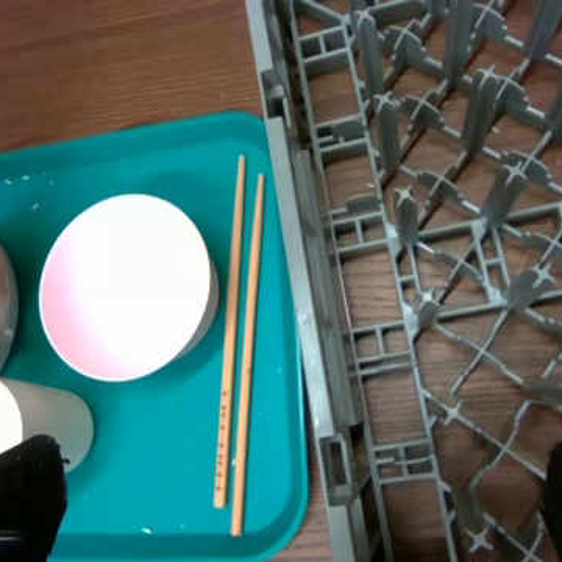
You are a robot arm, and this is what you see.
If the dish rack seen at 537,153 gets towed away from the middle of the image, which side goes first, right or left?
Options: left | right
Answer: right
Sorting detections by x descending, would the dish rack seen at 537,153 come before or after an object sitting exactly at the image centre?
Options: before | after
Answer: before
